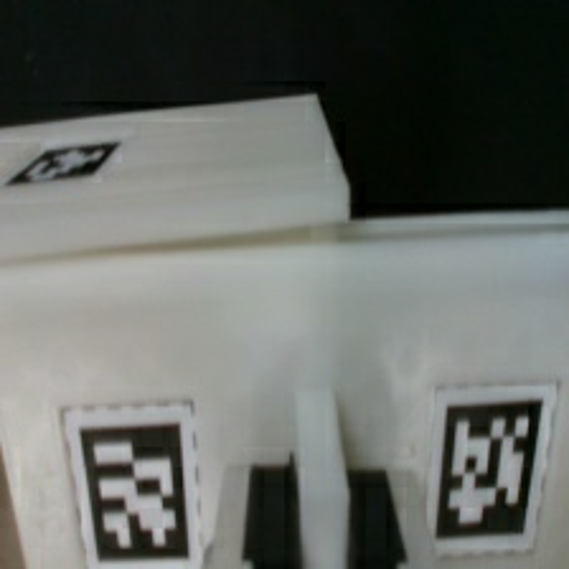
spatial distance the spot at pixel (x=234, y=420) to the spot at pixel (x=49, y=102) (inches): 3.6
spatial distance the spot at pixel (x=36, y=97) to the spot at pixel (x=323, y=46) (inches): 3.4
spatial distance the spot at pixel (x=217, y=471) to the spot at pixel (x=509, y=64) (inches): 4.3
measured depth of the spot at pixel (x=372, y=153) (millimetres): 126
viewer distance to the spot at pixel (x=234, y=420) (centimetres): 7.1
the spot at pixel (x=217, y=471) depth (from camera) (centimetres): 7.3
